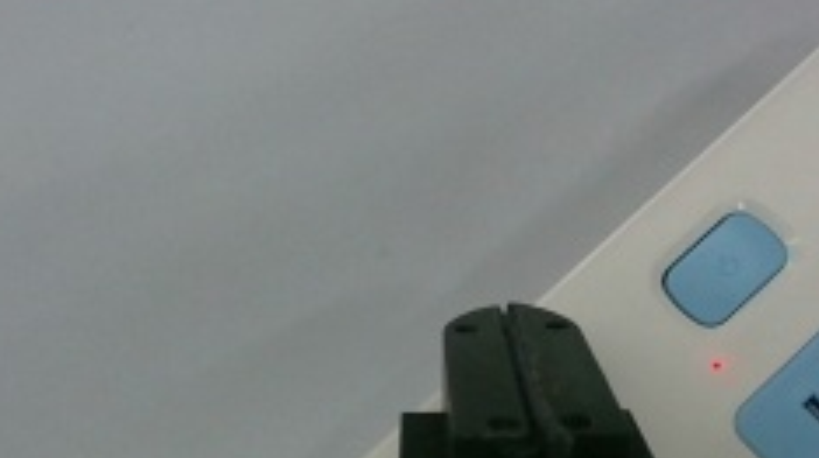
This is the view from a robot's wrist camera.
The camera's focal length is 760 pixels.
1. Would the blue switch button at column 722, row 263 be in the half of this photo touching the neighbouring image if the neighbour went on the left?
no
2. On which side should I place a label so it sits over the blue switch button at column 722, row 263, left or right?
right
